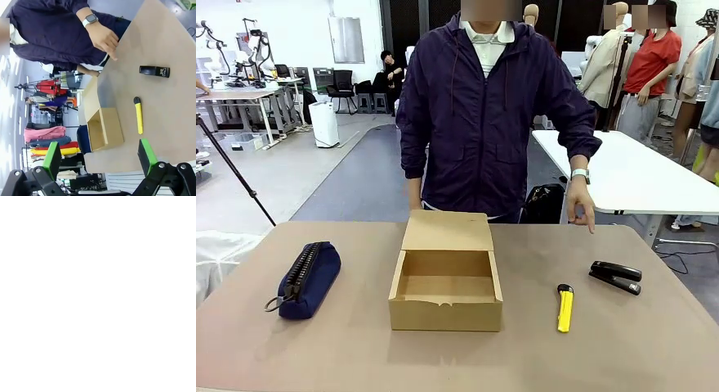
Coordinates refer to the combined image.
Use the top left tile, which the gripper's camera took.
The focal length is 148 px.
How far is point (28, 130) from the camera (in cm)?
221.3
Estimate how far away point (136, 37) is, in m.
0.568
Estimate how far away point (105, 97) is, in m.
0.848
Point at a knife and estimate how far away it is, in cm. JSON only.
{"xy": [138, 115], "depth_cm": 55.4}
